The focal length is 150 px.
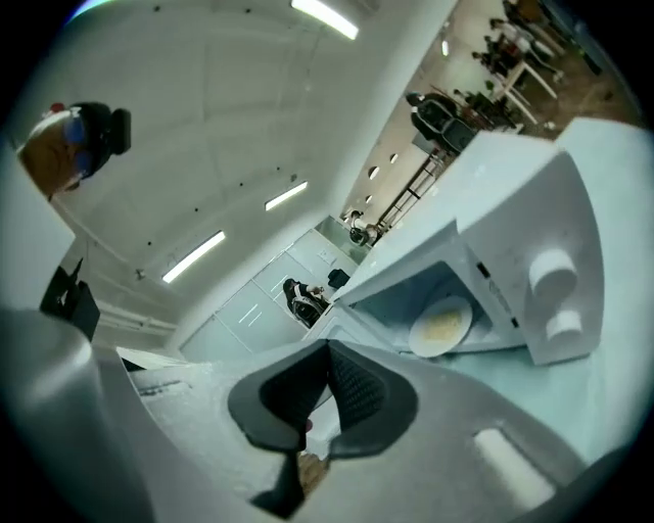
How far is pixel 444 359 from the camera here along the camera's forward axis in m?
0.251

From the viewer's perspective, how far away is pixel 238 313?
272.0 centimetres

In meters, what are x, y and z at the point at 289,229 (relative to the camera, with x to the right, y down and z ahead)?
(-1.042, -0.866, 3.969)

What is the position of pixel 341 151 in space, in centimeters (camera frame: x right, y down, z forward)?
(31.8, -273.6, 333.8)

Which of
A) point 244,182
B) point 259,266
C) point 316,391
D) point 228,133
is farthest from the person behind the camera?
point 259,266

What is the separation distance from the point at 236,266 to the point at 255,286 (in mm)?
677

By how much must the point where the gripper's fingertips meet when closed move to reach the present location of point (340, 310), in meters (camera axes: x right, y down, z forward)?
(0.037, 0.069, 0.273)

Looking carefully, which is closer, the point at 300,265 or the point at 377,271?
the point at 377,271

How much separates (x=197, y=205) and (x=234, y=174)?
0.888 meters

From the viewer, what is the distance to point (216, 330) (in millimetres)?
2420

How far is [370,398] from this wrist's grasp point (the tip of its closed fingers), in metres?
0.056

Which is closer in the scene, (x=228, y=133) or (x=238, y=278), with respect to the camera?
(x=228, y=133)

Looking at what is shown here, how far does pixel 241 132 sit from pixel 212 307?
3282 millimetres

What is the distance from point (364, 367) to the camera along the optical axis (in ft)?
0.222

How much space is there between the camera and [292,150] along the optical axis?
309.6 cm

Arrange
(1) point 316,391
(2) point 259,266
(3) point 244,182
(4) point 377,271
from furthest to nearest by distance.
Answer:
(2) point 259,266, (3) point 244,182, (4) point 377,271, (1) point 316,391

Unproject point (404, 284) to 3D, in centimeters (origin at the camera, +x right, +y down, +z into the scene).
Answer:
(25.3, 7.6, 48.7)

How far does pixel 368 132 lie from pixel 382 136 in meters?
0.337

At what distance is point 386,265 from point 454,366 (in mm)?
261

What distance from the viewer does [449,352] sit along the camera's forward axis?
0.822ft

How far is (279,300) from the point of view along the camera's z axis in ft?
10.084

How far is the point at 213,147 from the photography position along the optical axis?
1722 mm

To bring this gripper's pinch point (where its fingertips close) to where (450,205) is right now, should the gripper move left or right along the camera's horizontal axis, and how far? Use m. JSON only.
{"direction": "right", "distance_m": 0.144}

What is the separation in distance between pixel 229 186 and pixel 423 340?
11.279 ft

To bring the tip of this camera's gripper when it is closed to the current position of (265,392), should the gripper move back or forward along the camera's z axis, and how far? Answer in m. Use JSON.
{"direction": "back", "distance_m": 0.055}

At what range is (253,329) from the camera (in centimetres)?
265.8

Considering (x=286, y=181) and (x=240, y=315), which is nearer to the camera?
(x=240, y=315)
